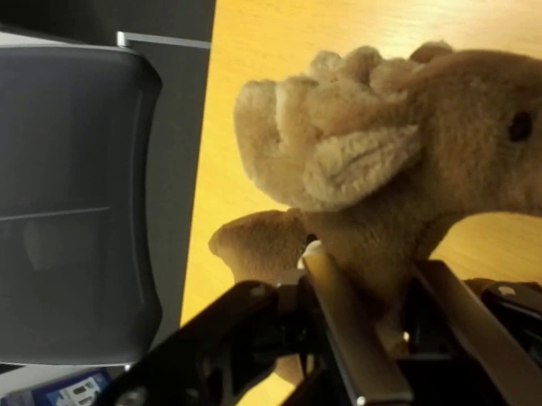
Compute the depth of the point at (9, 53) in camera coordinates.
approximately 63.4 centimeters
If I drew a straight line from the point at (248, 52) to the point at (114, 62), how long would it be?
approximately 38.3 centimeters
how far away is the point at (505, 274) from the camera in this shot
approximately 25.4 centimeters
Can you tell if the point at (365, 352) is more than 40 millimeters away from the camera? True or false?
true
